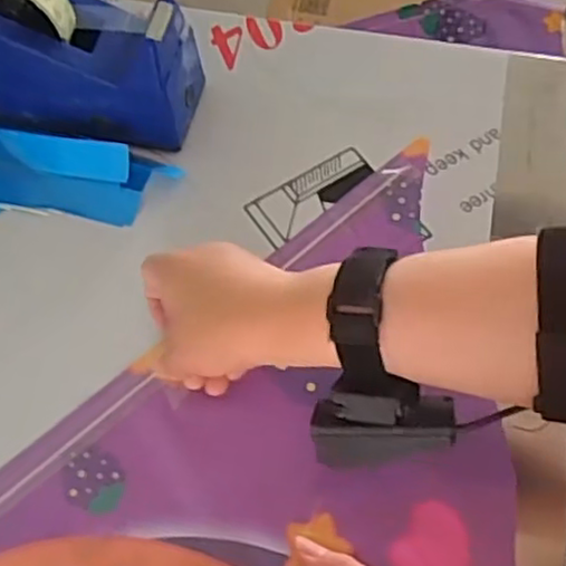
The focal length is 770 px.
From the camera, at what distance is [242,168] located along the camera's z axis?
0.544 metres

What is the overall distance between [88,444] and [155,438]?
4.0 centimetres

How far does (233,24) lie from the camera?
1.971 ft

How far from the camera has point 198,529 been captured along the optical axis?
44.0cm

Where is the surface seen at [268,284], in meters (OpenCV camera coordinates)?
(-0.008, 0.000, 0.396)

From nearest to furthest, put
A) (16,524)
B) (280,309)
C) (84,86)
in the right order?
1. (280,309)
2. (16,524)
3. (84,86)

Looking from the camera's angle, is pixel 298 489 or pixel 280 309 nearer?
pixel 280 309

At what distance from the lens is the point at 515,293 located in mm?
333

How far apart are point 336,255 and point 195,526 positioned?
0.191 meters

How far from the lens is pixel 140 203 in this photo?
529mm

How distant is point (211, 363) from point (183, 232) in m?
0.143

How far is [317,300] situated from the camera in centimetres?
37.4

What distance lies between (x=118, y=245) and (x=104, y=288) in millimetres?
32

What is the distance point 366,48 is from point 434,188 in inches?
5.13

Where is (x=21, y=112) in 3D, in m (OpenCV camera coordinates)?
(-0.188, -0.123, 0.546)

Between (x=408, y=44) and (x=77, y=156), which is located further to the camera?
(x=408, y=44)

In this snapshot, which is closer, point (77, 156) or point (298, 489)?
point (298, 489)

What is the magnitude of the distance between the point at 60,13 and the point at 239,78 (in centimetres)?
14.7

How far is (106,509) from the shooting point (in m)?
0.445

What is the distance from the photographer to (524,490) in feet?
1.812

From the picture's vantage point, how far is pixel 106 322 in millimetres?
506

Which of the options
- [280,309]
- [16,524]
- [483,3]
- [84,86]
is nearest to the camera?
[280,309]

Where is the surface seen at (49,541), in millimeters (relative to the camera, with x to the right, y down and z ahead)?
(-132, 146, 437)
